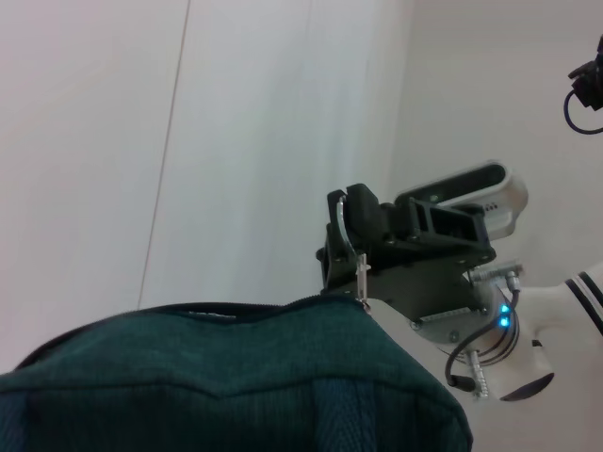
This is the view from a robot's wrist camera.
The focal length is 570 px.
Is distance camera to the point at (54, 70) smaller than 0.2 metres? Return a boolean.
False
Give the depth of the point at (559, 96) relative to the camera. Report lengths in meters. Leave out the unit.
1.41
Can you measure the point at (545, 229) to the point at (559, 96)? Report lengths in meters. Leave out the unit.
0.33
